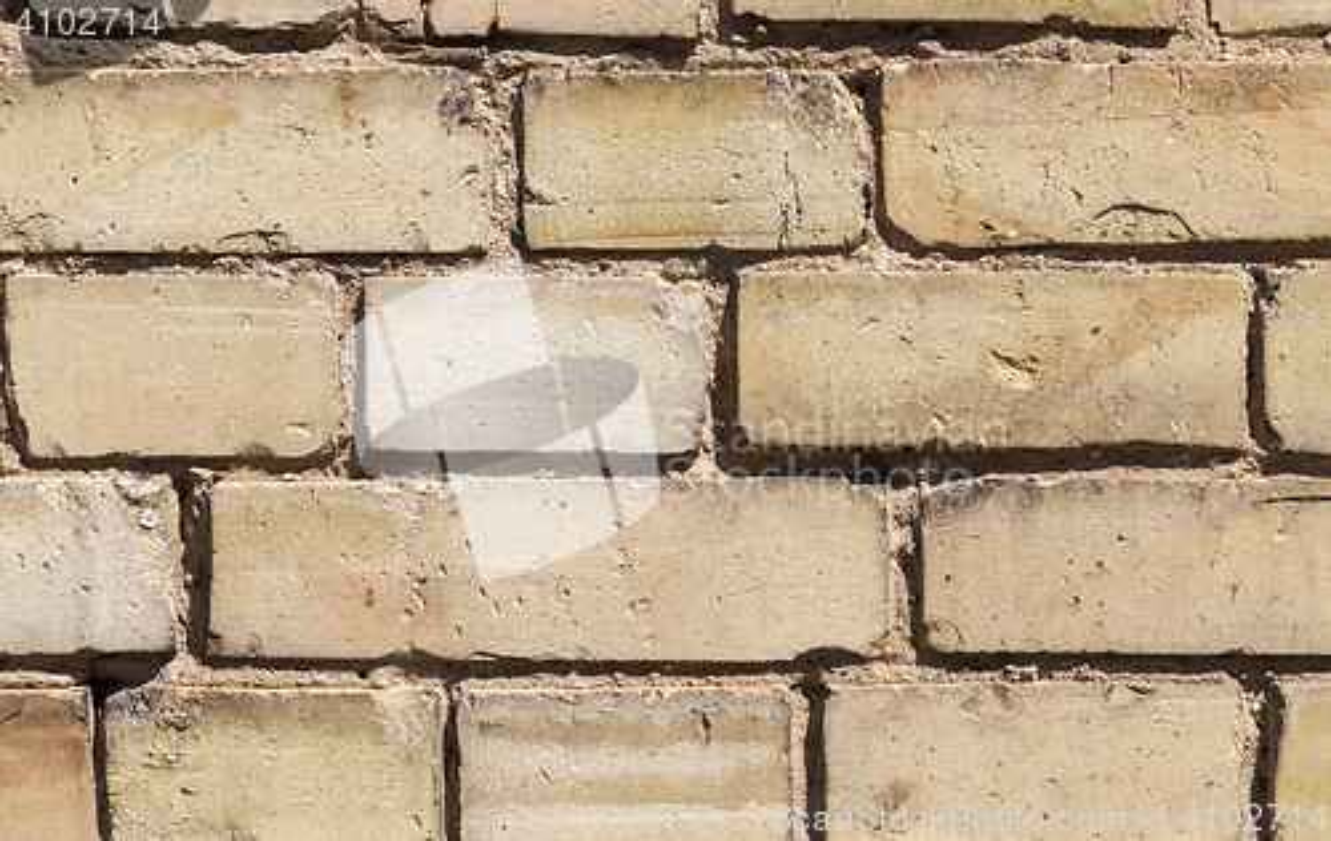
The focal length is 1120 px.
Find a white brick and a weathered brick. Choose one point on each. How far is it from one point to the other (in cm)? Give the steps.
White brick: at (563, 334), depth: about 41.6 cm
Weathered brick: at (563, 602), depth: about 42.0 cm
Offset in the image plane: about 10.0 cm
Depth offset = 42.0 - 41.6 = 0.4 cm
Distance = sqrt(offset in the image plane^2 + depth offset^2) = sqrt(10.0^2 + 0.4^2) = 10.0 cm
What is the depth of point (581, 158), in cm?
41.6
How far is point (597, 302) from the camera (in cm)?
41.6
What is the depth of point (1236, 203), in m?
0.417
